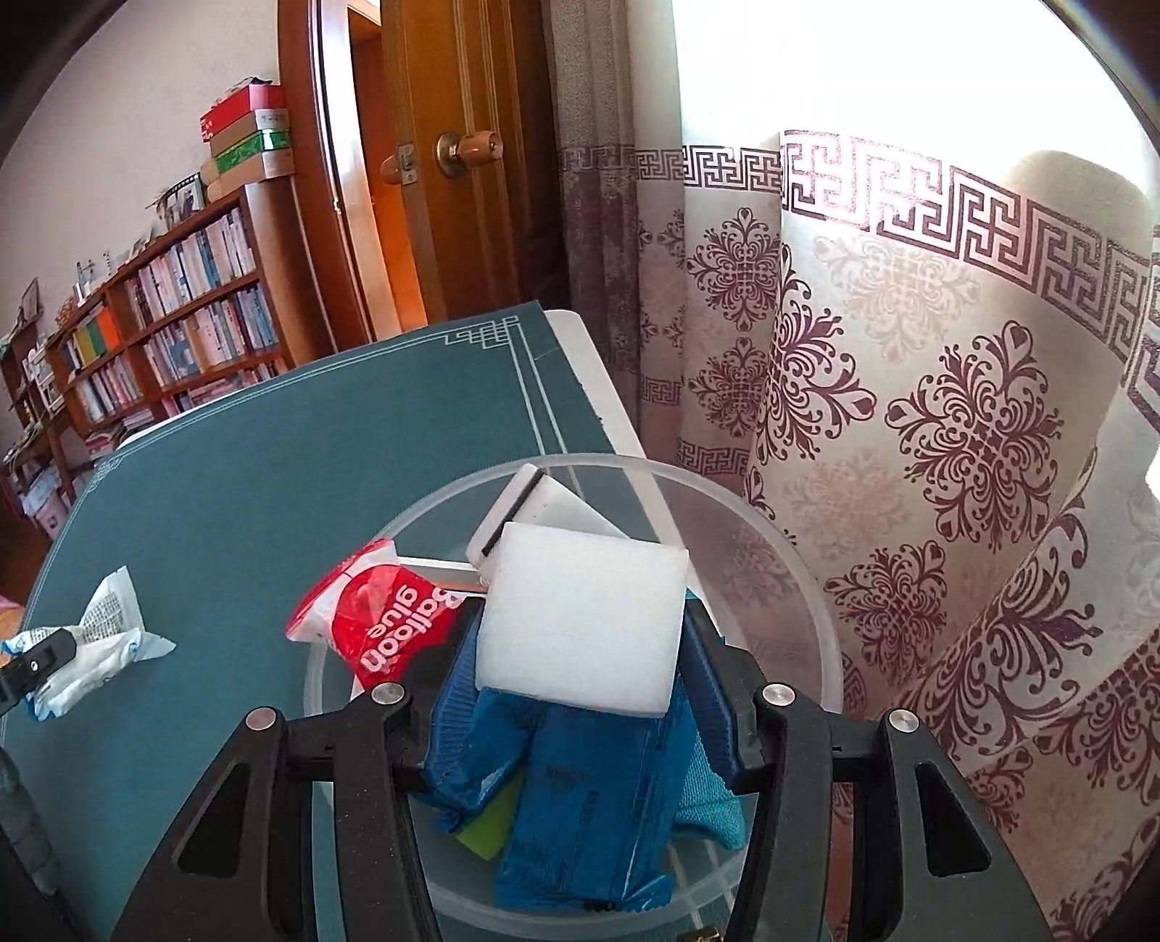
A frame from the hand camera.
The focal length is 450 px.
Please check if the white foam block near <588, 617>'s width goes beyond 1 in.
Yes
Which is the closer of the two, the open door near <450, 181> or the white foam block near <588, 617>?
white foam block
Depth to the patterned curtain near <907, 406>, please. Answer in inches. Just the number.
7.8
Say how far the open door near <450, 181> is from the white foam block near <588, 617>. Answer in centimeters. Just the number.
61.4
